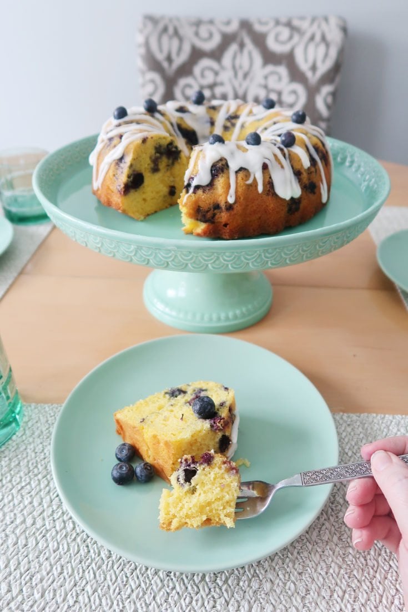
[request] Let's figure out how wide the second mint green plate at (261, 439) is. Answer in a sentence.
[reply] I'd say 21.1cm.
